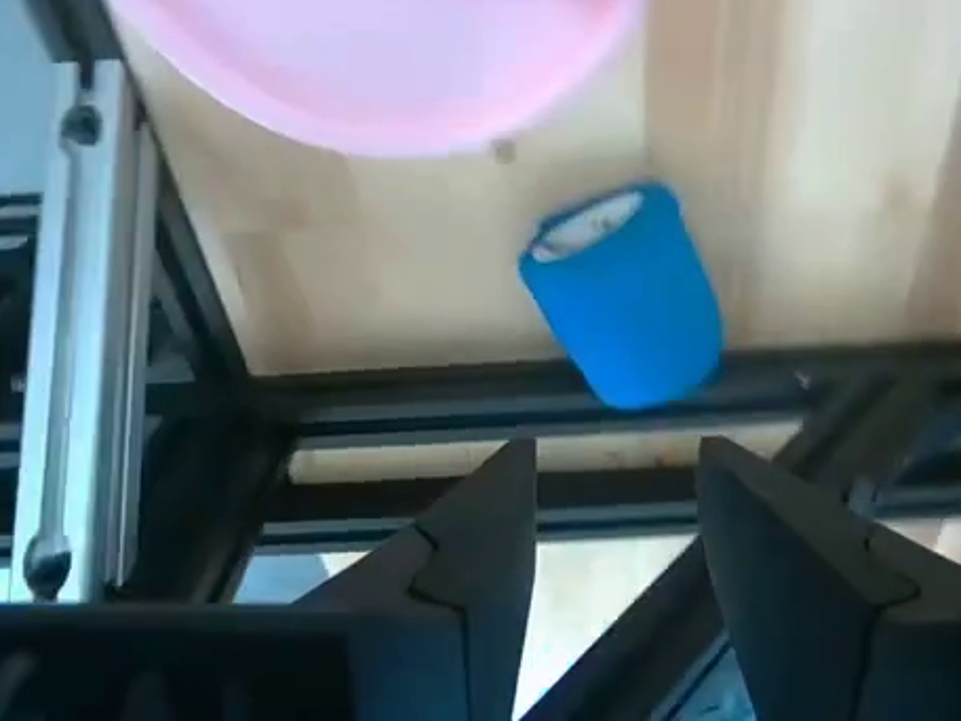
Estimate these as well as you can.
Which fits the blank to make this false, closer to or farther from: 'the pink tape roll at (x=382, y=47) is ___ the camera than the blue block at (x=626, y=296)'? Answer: Farther from.
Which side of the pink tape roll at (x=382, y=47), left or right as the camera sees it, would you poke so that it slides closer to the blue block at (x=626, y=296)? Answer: Left.
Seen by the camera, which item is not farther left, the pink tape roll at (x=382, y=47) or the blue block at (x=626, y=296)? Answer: The blue block.
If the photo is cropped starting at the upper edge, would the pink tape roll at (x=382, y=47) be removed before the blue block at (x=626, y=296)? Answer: Yes.
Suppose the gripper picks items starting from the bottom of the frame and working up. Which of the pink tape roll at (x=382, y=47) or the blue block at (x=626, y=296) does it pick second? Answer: The pink tape roll.
